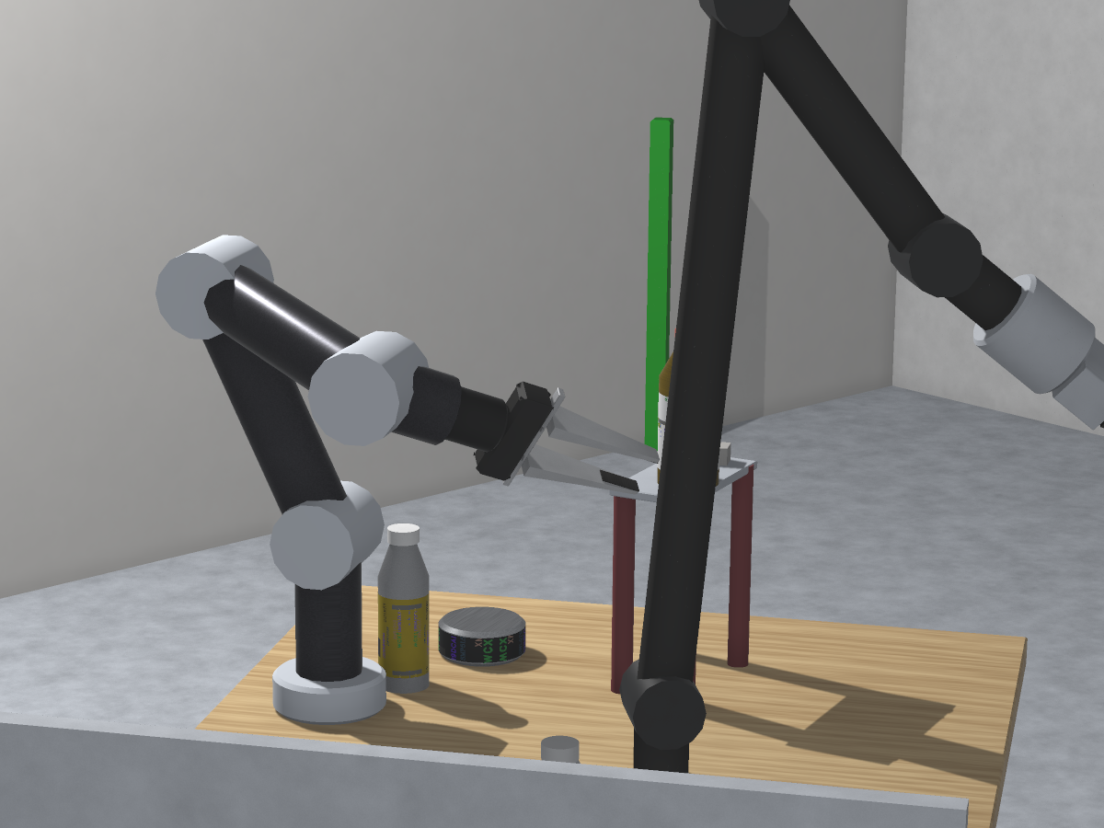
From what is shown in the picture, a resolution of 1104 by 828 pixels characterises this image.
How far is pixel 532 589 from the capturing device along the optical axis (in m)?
5.032

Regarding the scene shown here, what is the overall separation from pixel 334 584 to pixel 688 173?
3.446m

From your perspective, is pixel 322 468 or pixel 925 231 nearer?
pixel 925 231

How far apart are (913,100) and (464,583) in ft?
6.111

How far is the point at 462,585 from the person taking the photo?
5049mm

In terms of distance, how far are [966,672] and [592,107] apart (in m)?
3.082

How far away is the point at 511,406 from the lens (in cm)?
243.1

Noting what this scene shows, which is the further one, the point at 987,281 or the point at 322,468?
the point at 322,468

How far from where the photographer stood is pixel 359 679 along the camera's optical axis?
2616mm

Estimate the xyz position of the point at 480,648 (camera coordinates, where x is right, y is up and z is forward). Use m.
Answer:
(-0.068, -0.224, 2.747)

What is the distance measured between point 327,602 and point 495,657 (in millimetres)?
230

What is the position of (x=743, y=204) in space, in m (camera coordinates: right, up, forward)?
(0.143, 0.156, 2.137)

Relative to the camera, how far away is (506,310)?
564.1cm

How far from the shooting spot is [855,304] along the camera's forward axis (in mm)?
6358

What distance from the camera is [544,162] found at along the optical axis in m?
5.634

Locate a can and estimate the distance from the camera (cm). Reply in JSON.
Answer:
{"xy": [481, 637], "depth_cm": 274.5}

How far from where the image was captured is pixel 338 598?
2.591m
